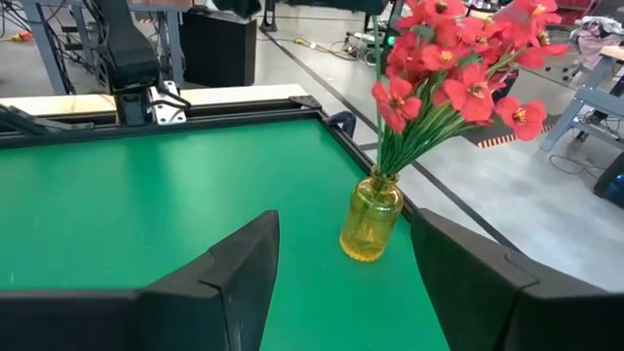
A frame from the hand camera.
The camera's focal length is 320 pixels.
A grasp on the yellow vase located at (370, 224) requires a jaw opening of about 60 millimeters.
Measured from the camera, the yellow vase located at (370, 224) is 392 millimeters away.
